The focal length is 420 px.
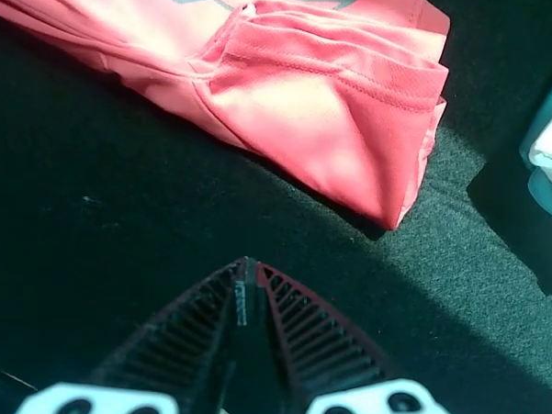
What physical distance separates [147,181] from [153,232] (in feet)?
0.109

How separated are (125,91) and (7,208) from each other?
10.4cm

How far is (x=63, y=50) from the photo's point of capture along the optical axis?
0.231 meters

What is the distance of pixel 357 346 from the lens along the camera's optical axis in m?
0.094

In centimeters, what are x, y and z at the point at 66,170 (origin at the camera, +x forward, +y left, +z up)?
(25.2, 12.7, 2.2)

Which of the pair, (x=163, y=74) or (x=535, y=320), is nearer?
(x=163, y=74)

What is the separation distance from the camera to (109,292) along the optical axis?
27.1 centimetres

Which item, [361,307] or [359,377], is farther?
[361,307]

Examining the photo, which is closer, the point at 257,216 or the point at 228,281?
the point at 228,281

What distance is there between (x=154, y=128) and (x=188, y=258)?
0.084m

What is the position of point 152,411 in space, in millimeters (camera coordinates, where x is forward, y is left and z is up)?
(72, 21, -35)

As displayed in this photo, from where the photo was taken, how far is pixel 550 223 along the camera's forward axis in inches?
10.79

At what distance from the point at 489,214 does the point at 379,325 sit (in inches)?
4.00

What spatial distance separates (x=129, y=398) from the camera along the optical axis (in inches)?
2.89

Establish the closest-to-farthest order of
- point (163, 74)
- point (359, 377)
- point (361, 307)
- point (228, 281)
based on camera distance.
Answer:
point (359, 377) → point (228, 281) → point (163, 74) → point (361, 307)

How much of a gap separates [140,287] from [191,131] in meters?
0.107

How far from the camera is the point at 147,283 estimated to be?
27.1 cm

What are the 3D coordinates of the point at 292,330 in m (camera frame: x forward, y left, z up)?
(0.101, -0.004, -0.030)

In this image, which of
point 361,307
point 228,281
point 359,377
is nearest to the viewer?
point 359,377

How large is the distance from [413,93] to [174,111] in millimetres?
130

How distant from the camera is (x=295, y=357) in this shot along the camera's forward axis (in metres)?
0.091

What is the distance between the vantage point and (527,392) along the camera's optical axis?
0.303 m

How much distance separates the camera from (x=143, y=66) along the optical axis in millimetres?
220
